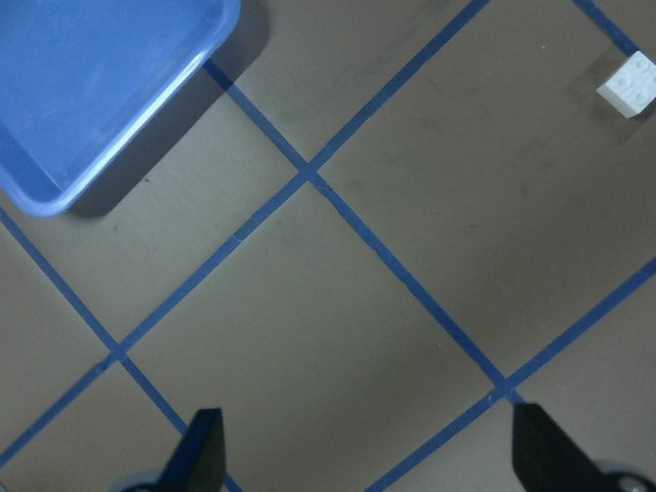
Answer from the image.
[request] How much does the wrist need to advance for the fingertips to be even with the block? I need it in centimeters.
[reply] 19.5 centimeters
[request] Give me the in-plane correction for aiming the gripper at the block. I need it in centimeters.
[reply] 19.9 centimeters to the right, 15.1 centimeters up
